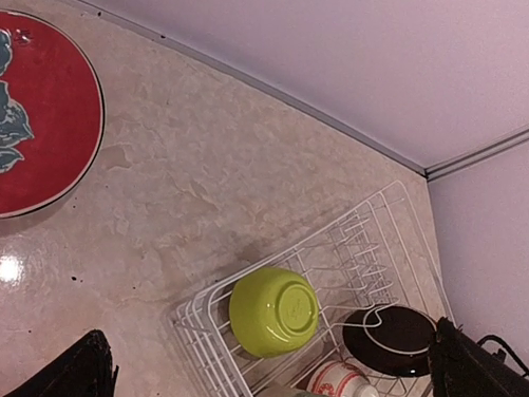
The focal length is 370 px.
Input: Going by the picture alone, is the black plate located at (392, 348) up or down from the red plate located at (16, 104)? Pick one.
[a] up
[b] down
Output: b
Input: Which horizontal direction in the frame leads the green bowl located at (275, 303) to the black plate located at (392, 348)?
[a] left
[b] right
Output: b
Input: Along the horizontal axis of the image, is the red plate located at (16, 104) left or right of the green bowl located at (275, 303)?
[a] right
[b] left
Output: b
